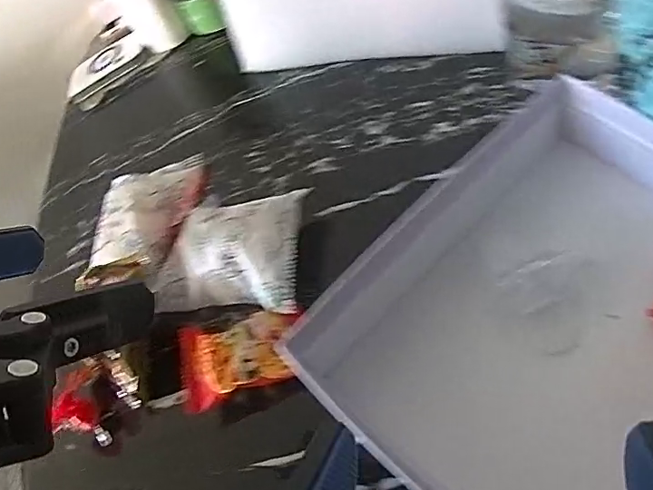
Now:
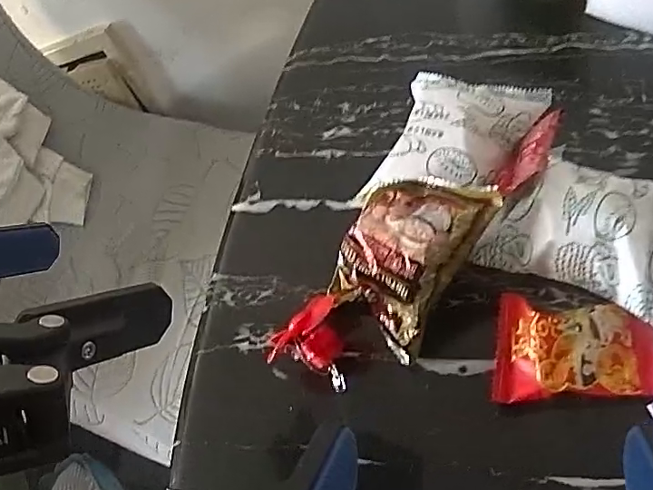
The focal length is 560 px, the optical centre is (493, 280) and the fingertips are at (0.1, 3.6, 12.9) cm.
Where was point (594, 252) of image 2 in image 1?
[228, 271]
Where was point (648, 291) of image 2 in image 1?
[279, 286]
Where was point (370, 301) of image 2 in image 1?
[105, 369]
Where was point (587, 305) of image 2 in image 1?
[248, 315]
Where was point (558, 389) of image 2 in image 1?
[229, 389]
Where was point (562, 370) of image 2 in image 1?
[228, 373]
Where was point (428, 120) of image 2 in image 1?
[111, 215]
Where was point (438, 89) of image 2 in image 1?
[119, 188]
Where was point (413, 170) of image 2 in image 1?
[106, 258]
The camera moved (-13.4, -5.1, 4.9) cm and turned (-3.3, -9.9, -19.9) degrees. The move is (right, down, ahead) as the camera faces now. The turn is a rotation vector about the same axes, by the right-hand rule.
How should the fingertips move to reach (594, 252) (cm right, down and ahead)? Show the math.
In image 1: (228, 271)
Lens distortion: too large to triangulate
Depth: about 26.1 cm
Right of the camera = (x - centre x) * depth / focal length = (594 - 493) * 26.1 / 560 = 4.7 cm
Down from the camera = (y - centre y) * depth / focal length = (252 - 280) * 26.1 / 560 = -1.3 cm
From the fingertips = (right, down, depth) - fingertips = (4.7, -1.3, 26.1) - (0.1, 3.6, 12.9) = (4.6, -4.9, 13.2) cm
Between the fingers? no
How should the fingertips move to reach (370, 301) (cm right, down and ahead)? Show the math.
In image 1: (105, 369)
Lens distortion: too large to triangulate
Depth: about 27.2 cm
Right of the camera = (x - centre x) * depth / focal length = (370 - 493) * 27.2 / 560 = -6.0 cm
Down from the camera = (y - centre y) * depth / focal length = (301 - 280) * 27.2 / 560 = 1.0 cm
From the fingertips = (right, down, depth) - fingertips = (-6.0, 1.0, 27.2) - (0.1, 3.6, 12.9) = (-6.1, -2.6, 14.3) cm
Between the fingers? no
